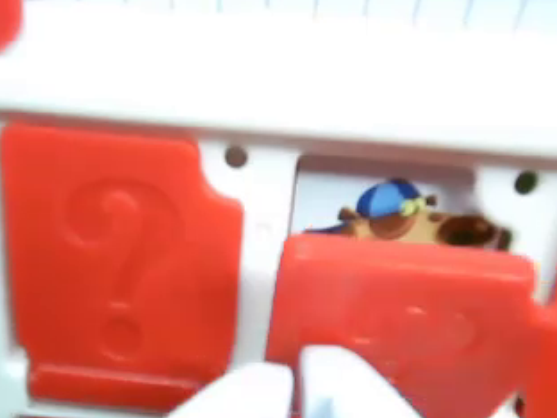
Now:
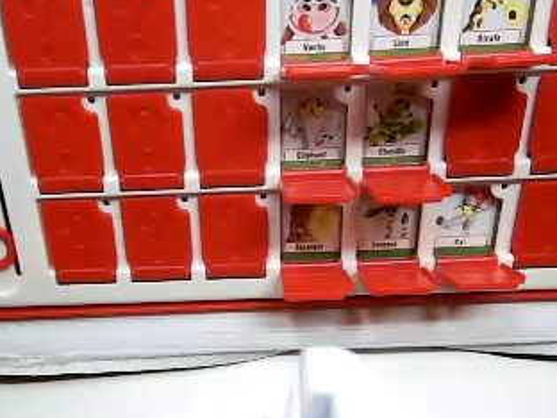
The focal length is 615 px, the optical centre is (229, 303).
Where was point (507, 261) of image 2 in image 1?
out of view
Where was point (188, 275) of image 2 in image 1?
out of view
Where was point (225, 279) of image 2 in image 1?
out of view
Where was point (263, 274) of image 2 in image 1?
out of view
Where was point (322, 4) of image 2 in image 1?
out of view
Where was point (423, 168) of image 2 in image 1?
out of view
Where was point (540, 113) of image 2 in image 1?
out of view
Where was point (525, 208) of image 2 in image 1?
out of view
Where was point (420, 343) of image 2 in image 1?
out of view
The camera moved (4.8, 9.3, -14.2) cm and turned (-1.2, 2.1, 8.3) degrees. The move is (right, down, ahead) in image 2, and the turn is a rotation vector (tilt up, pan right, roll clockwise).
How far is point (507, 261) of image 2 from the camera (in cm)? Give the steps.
Same point in image 1: out of view, so can't triangulate
Estimated depth ≈ 25.4 cm
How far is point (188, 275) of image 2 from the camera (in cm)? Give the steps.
Same point in image 1: out of view, so can't triangulate
Estimated depth ≈ 25.8 cm
